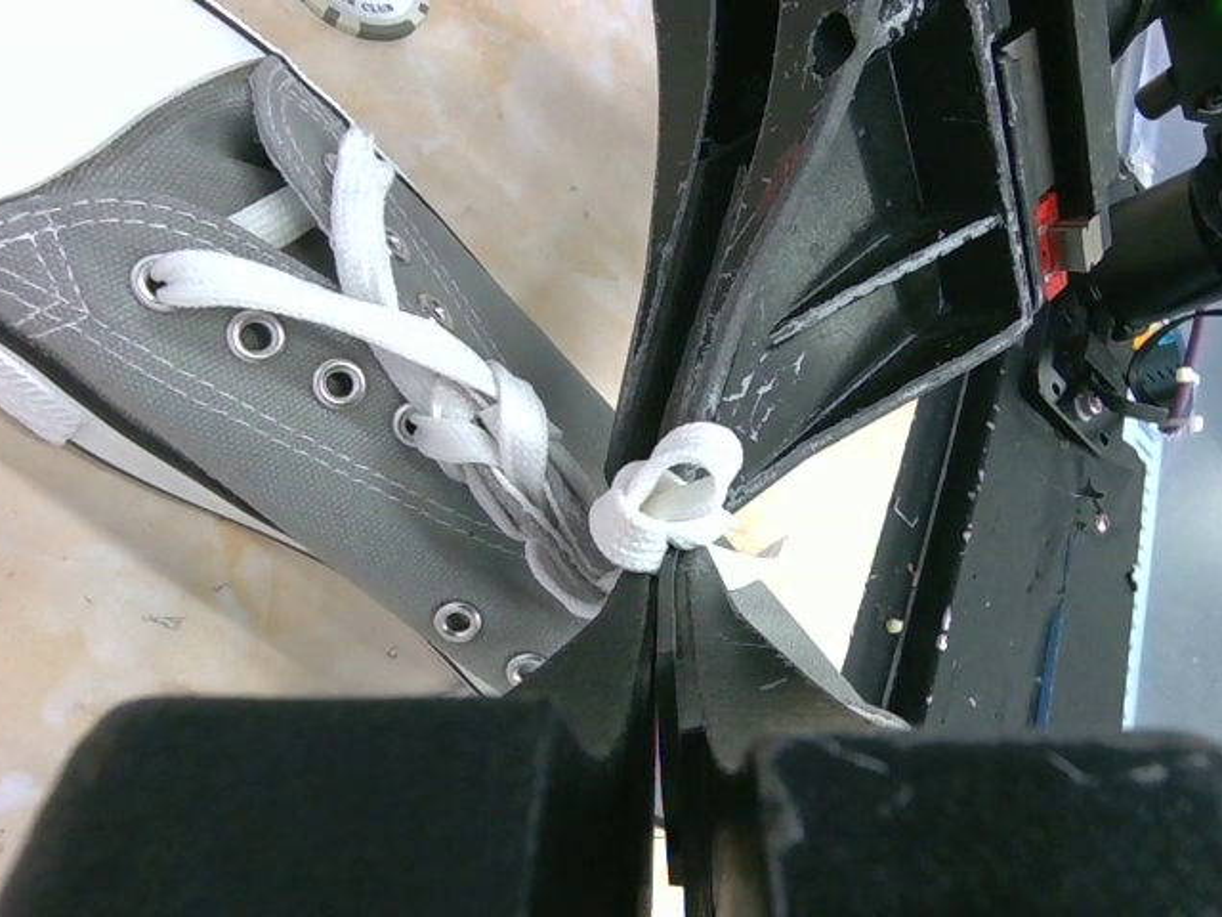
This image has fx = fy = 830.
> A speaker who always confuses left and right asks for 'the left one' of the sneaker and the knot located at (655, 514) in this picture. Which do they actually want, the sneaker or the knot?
The knot
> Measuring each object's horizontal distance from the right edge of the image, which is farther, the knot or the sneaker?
The sneaker
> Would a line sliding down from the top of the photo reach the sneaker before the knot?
Yes
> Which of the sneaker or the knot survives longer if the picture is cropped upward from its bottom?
The sneaker
